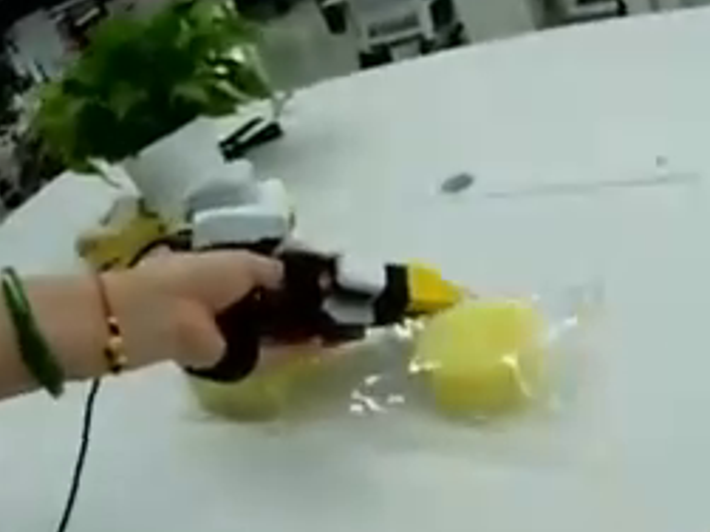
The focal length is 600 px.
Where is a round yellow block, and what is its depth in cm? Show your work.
Pixel: (479, 352)
Edges: (414, 357), (544, 357)
Span in the image = 544 - 414 = 130 px
True span ≈ 8.2 cm
Depth = focal length × true span / span in the image = 600 × 8.2 / 130 = 37.8 cm
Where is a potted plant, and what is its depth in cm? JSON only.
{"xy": [134, 103], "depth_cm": 69.7}
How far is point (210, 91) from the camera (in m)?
0.800
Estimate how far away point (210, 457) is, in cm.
42.1
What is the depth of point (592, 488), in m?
0.282
